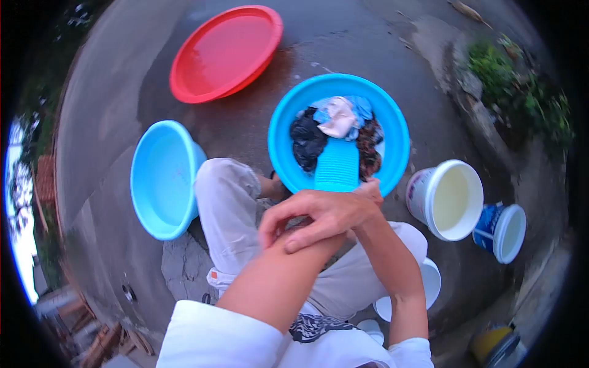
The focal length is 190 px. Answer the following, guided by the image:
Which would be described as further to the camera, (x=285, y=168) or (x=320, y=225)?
(x=285, y=168)

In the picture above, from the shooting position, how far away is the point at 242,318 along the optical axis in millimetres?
120

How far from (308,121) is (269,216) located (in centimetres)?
56.4

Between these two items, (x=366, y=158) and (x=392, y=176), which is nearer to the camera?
(x=392, y=176)

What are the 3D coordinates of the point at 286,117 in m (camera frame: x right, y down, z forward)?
(-0.026, -0.248, 0.671)

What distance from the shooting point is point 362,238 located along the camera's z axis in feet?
0.822

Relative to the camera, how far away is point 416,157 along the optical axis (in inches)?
27.13

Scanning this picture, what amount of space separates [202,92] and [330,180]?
0.667 m

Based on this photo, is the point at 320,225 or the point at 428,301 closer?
the point at 320,225

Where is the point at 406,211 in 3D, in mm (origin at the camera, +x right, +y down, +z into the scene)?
(482, 117, 700)

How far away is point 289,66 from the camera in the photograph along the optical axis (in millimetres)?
781

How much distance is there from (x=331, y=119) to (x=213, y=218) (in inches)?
20.44

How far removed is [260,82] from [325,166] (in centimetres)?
54.6

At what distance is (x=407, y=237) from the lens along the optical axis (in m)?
0.309

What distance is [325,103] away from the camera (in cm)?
68.6

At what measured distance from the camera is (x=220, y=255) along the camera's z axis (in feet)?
1.320

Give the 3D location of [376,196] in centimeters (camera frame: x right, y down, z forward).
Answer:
(20.1, 2.9, 42.6)

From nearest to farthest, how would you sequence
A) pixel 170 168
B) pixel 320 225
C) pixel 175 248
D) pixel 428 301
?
pixel 320 225 < pixel 428 301 < pixel 170 168 < pixel 175 248

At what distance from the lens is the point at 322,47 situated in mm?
725

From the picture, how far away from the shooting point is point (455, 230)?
19.80 inches

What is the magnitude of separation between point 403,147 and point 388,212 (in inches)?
11.85

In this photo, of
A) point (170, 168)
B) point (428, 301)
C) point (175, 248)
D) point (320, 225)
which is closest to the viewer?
point (320, 225)

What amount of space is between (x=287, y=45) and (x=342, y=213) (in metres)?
0.921
